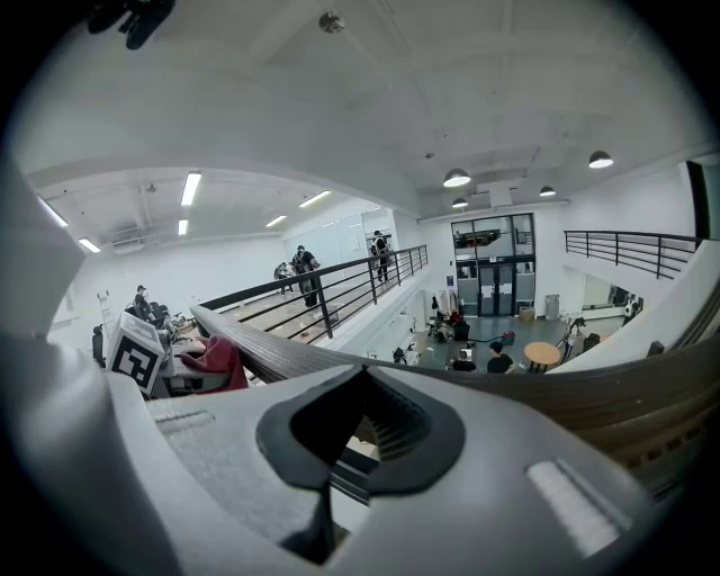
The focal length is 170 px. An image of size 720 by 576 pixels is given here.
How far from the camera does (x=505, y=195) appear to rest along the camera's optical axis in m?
3.884

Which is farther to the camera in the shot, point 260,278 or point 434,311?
point 434,311

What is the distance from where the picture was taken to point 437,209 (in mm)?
6435

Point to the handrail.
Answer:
[630,406]

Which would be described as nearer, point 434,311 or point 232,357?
point 232,357

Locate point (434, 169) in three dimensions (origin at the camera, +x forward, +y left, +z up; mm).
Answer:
(4447, -2094, 3517)

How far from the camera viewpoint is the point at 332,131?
6.492 ft

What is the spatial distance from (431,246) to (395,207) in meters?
3.536

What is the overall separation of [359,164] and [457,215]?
4.933 m

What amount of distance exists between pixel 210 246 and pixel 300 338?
555.8 centimetres

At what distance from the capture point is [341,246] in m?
5.617

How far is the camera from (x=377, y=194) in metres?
3.142

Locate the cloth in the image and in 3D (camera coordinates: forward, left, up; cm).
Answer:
[216,363], at (18.7, 22.0, -11.8)

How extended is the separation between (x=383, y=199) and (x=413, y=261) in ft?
9.339

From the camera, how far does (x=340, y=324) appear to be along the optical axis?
2458 millimetres

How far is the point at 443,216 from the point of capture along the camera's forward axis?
20.080ft

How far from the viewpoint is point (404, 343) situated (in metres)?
4.197

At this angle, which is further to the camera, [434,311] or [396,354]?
[434,311]

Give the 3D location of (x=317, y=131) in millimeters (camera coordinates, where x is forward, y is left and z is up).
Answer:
(1749, 645, 2014)
